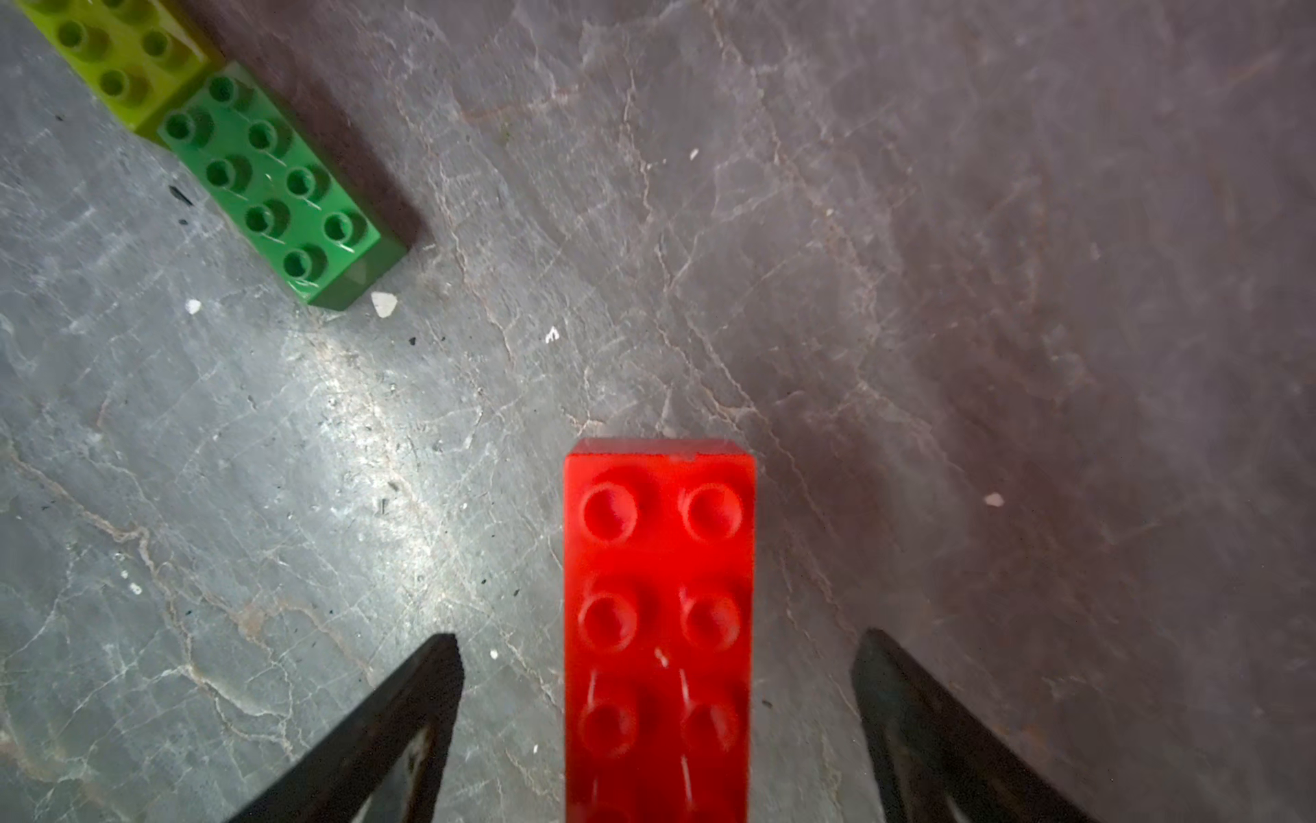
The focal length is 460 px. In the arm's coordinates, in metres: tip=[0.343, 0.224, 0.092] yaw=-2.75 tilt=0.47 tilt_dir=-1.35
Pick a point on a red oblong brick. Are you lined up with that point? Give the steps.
Red oblong brick: pixel (659, 605)
Going straight down, the gripper lands at: (654, 665)
Gap right in the picture ≈ -0.001 m
Gap up in the picture ≈ 0.020 m
Picture right, in the arm's axes = (cos(yaw), sin(yaw)) = (cos(-2.75), sin(-2.75)) = (-0.924, -0.382)
Picture up, in the arm's axes = (-sin(yaw), cos(yaw)) = (0.382, -0.924)
Move = gap right × picture right + gap up × picture up = -0.001 × (-0.924, -0.382) + 0.020 × (0.382, -0.924) = (0.009, -0.018) m
Goal = tip + move = (0.343, 0.224) + (0.009, -0.018) = (0.352, 0.206) m
Distance to move = √(0.009² + (-0.018)²) = 0.02012 m
Lined up (within 0.02 m)? 0.02012 ≥ 0.02, so no
